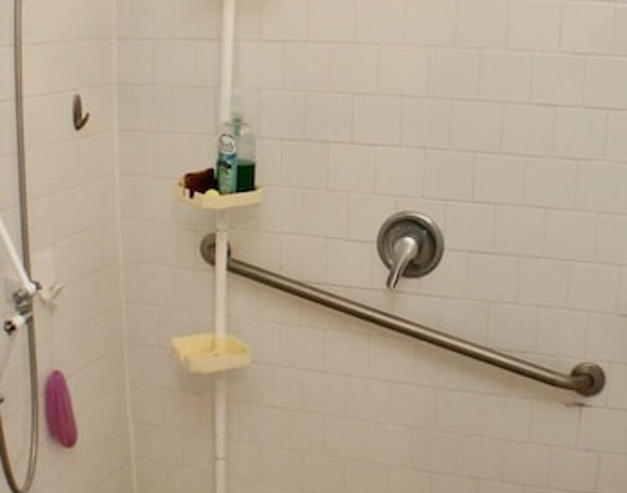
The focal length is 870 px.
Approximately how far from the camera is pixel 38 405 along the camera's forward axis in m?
1.95

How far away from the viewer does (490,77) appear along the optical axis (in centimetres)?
183

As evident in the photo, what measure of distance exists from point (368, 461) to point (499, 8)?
1.10m

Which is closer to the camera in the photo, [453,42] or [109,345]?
[453,42]

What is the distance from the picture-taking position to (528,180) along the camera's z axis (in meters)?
1.85

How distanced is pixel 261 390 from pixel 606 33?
1154mm

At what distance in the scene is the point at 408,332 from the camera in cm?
193

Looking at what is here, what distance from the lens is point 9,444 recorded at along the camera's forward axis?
190 centimetres

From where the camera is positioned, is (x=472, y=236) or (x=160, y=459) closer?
(x=472, y=236)

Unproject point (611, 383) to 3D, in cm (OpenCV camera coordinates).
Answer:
(66, 30, 189)

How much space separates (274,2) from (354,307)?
703 mm

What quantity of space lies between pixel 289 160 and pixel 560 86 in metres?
0.63

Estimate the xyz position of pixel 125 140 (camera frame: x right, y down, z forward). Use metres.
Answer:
(-0.45, -0.26, 2.14)

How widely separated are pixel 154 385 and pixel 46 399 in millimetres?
336

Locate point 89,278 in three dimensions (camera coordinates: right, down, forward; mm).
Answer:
(-528, 75, 2108)

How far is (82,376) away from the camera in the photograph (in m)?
2.12

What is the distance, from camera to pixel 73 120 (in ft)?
6.53

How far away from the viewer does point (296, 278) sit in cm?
206

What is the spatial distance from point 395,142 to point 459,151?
143 mm

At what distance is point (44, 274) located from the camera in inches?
76.3

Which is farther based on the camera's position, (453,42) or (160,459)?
(160,459)
